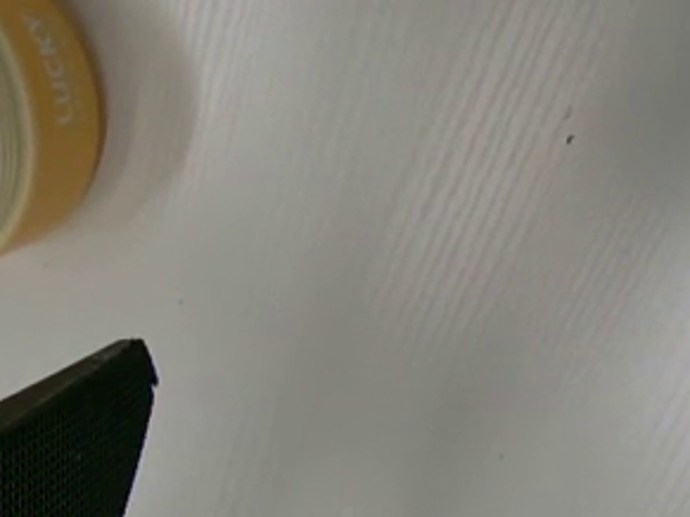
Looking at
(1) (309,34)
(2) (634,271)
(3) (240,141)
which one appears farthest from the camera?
(3) (240,141)

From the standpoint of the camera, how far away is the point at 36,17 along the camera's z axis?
322 mm

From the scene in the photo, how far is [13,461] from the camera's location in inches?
4.22

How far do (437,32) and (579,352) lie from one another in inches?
4.45

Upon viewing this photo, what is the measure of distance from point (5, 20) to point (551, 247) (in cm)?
19.1

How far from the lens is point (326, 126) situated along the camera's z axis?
31.4cm

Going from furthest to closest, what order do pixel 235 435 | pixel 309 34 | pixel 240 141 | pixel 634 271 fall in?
pixel 235 435 → pixel 240 141 → pixel 309 34 → pixel 634 271

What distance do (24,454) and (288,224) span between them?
0.225 metres

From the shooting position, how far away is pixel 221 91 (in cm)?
32.7

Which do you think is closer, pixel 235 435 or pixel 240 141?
pixel 240 141

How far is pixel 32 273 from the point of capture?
1.267 ft

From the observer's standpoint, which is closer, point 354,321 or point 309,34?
point 309,34

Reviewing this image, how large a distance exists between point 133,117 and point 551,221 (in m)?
0.156

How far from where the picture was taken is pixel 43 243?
37.9cm

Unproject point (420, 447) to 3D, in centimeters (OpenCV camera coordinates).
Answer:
(2.8, 6.7, 33.5)

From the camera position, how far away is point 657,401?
0.293m

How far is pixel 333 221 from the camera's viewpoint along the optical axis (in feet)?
1.061

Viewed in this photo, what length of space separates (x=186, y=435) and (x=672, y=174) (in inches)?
8.46

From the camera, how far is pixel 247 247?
34.1 cm

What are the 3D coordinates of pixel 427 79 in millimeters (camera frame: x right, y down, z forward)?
(27, -57, 295)

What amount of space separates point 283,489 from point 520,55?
0.191 metres

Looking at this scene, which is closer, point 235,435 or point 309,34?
point 309,34

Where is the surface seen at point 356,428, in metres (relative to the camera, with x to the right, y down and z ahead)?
(0.005, 0.062, 0.344)
